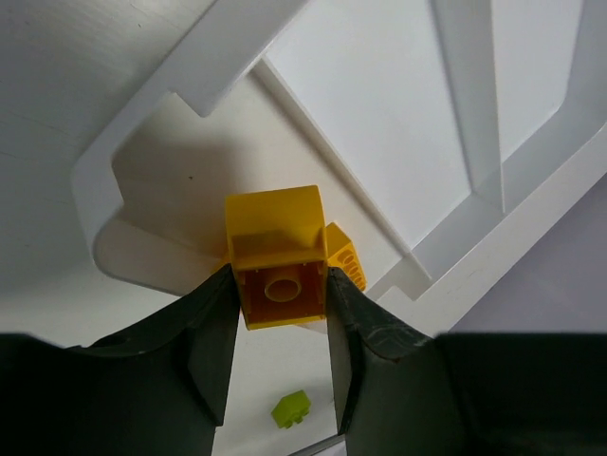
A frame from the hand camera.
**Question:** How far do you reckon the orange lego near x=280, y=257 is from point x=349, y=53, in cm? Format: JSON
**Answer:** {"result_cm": 9.2}

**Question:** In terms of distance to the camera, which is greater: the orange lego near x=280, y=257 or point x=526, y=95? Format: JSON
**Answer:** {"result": "point x=526, y=95"}

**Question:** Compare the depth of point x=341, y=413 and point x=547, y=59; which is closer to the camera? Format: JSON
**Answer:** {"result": "point x=341, y=413"}

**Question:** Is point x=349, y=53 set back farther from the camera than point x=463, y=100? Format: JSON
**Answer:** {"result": false}

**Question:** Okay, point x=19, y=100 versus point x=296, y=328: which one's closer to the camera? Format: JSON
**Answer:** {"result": "point x=19, y=100"}

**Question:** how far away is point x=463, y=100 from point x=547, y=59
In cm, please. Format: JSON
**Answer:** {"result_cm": 8.7}

